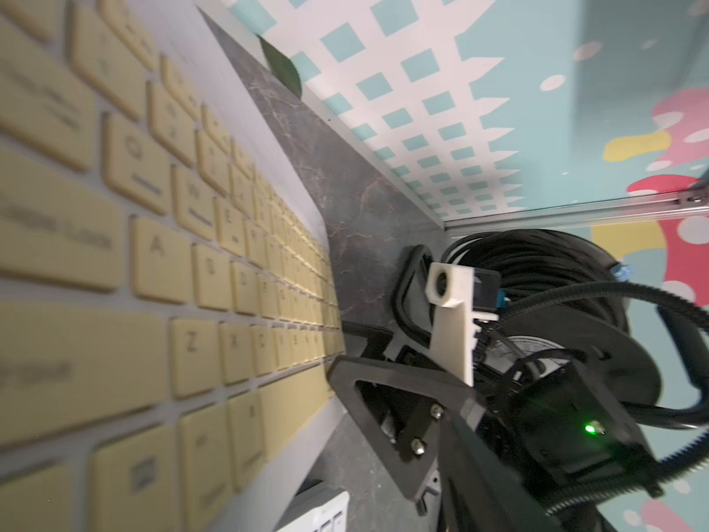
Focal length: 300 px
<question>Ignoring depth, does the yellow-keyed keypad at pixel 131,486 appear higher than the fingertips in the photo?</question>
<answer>no</answer>
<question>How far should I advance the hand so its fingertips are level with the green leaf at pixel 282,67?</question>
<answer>9.8 inches</answer>
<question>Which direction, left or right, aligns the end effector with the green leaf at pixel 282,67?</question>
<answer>left</answer>
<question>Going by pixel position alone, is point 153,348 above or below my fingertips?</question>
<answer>above</answer>
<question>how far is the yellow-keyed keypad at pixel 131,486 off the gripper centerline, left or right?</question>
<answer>left: 1.5 inches</answer>
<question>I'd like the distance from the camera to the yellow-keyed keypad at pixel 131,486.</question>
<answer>2.1 inches</answer>
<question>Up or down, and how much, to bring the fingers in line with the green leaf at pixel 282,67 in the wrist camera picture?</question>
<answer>up: 4.3 inches</answer>
